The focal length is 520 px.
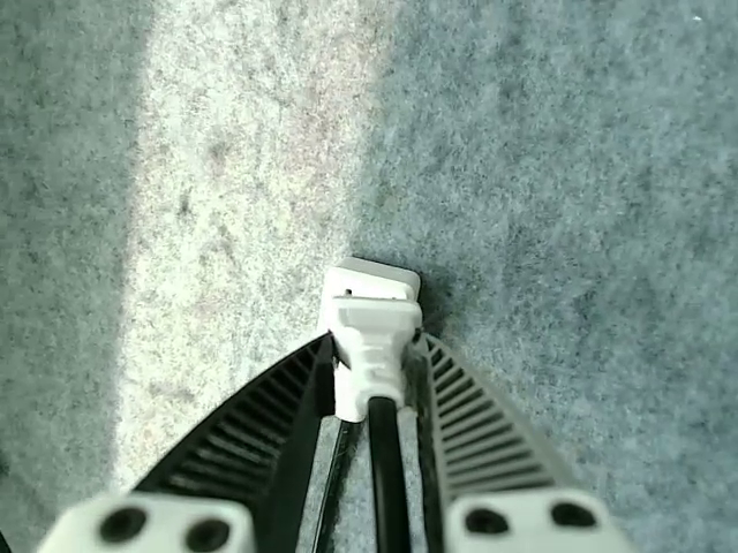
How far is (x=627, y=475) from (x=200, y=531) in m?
0.154

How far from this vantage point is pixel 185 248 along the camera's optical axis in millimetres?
202

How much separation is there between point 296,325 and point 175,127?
0.285 ft

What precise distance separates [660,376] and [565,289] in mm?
41

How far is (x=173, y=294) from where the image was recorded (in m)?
0.206

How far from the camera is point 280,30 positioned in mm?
182

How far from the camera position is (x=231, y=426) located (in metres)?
0.097

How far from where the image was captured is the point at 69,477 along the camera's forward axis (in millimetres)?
232

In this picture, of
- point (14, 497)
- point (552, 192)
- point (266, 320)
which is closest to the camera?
point (552, 192)

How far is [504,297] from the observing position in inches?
6.98

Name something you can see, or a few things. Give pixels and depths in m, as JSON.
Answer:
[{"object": "white socket block", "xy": [373, 281], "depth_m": 0.165}, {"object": "white plug", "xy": [370, 328], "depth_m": 0.131}]

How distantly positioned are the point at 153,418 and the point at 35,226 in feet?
0.308

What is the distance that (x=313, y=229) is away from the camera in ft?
0.616

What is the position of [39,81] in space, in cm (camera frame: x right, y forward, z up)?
(-13.1, 20.7, 7.8)

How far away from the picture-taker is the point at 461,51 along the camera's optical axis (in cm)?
16.9

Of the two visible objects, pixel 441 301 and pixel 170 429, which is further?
pixel 170 429

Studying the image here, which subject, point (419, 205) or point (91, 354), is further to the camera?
point (91, 354)

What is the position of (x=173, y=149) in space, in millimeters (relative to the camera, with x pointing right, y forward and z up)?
(-74, 197, 48)
